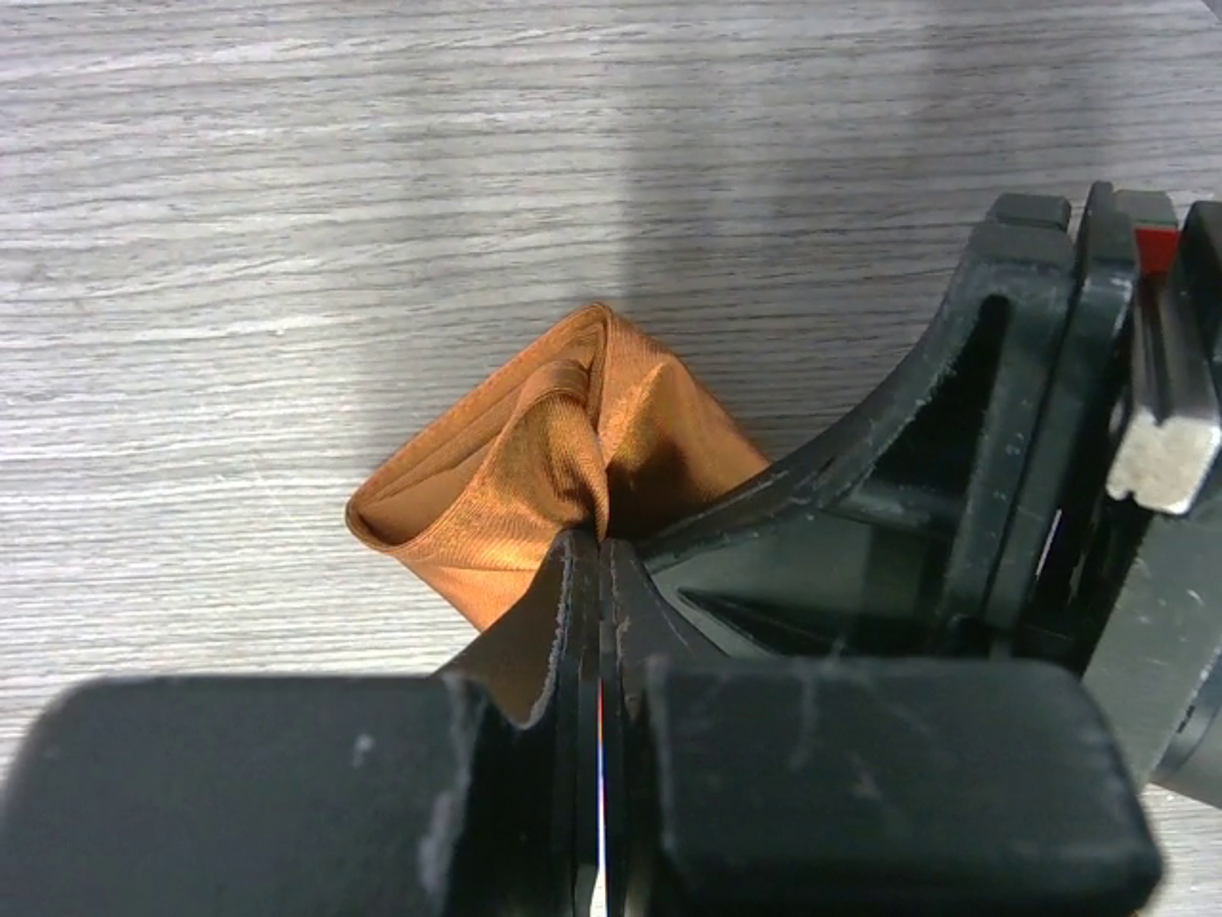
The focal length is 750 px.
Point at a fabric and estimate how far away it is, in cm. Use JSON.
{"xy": [596, 430], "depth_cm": 14.4}
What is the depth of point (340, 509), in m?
0.176
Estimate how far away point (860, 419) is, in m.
0.112
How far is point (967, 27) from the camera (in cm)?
14.1
